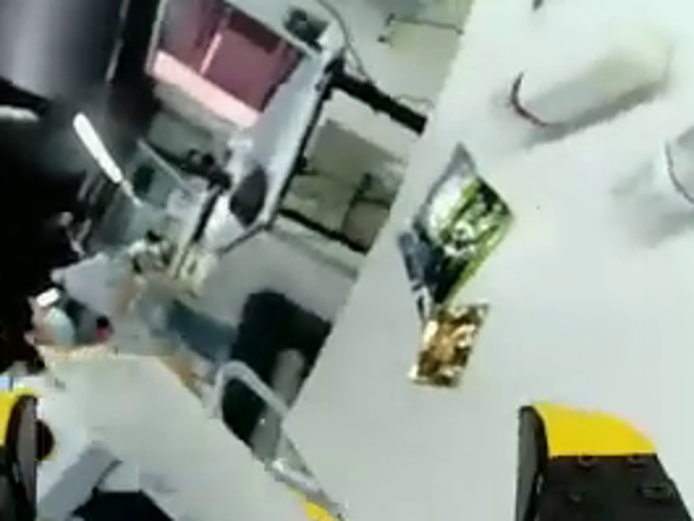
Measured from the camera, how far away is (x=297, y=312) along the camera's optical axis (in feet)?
6.292

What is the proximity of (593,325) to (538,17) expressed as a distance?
13.18 inches

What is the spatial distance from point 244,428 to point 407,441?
1.127 m

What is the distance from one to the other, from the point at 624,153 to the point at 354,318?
33.5 cm

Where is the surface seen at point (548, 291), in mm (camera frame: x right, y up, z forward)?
(122, -23, 321)

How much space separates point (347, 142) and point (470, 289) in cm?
175.9

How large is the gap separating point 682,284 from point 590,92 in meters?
0.153

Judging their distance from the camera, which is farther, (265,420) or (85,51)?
(265,420)

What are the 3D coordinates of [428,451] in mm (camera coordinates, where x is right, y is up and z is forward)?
(56, -127, 351)

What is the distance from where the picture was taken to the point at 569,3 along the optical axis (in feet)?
1.397

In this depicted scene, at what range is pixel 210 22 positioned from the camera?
27.82 inches

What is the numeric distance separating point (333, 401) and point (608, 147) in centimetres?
33.1

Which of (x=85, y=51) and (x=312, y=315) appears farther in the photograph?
(x=312, y=315)

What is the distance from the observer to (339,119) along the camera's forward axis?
1.983 m

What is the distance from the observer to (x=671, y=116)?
271mm

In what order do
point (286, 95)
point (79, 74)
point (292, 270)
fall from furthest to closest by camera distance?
point (292, 270) → point (79, 74) → point (286, 95)

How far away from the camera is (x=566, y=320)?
29.5 centimetres

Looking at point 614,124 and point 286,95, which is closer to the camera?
point 614,124

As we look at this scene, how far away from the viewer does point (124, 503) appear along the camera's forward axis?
222 mm

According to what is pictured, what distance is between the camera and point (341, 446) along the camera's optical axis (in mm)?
456

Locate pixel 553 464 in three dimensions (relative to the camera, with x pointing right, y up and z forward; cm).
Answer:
(3.9, -3.8, 9.2)

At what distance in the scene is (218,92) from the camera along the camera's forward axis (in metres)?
0.885

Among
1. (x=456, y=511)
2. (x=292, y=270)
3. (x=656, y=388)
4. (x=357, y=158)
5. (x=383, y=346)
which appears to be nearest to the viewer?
(x=656, y=388)
